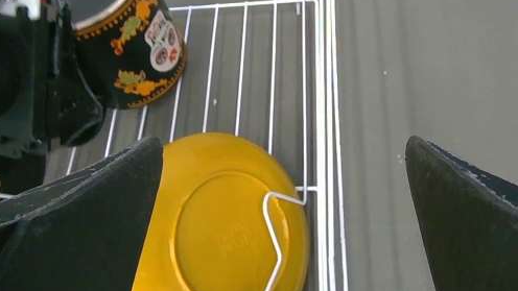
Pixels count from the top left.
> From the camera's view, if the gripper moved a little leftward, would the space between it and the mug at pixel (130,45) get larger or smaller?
Smaller
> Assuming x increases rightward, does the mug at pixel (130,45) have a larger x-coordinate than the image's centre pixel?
No
